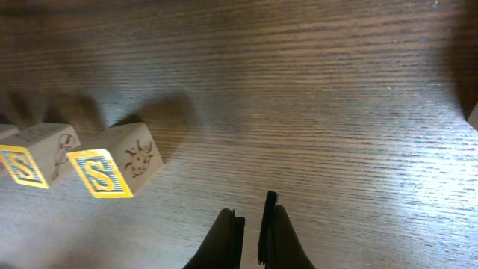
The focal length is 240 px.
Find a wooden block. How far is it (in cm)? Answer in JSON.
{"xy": [116, 161], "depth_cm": 12.1}
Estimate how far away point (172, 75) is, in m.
0.122
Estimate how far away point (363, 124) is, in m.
0.105
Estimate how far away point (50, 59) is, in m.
0.141
